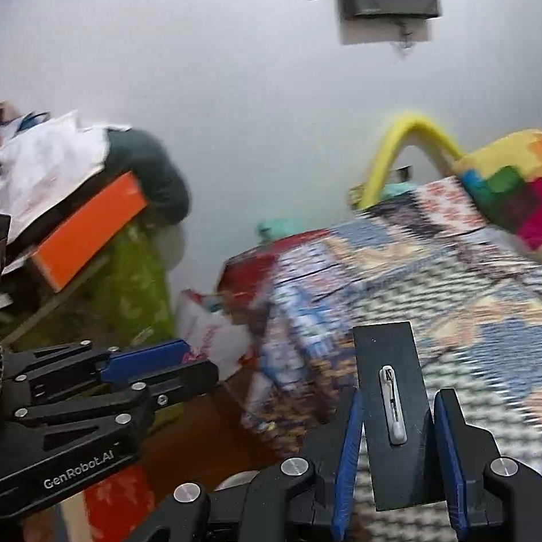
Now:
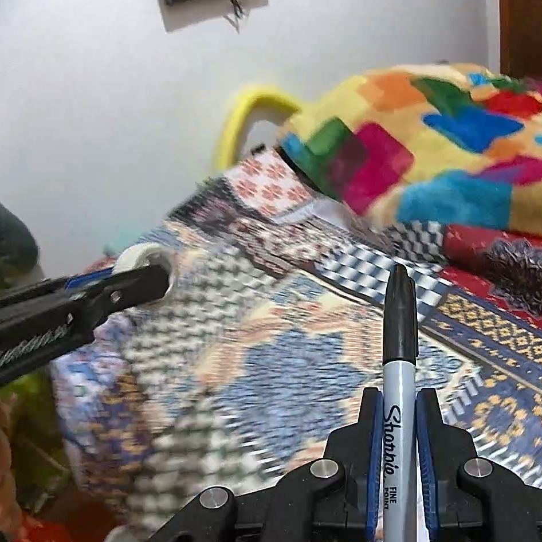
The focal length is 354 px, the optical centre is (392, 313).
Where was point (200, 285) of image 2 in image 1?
[425, 273]
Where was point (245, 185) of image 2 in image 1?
[430, 203]
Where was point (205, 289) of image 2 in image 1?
[429, 277]
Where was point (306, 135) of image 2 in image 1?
[486, 175]
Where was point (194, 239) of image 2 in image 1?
[404, 237]
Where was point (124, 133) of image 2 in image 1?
[292, 125]
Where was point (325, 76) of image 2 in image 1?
[469, 116]
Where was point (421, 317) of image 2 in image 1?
out of view
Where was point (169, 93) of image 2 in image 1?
[338, 101]
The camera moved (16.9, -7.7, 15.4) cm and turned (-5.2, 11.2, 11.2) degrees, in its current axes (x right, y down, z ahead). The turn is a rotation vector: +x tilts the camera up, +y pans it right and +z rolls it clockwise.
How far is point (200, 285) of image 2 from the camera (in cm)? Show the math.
Match in image 1: (425, 273)
Lens distortion: too large to triangulate
Depth ≈ 40.0 cm
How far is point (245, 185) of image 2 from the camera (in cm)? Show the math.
Match in image 1: (430, 203)
Lens distortion: too large to triangulate
Depth ≈ 63.6 cm
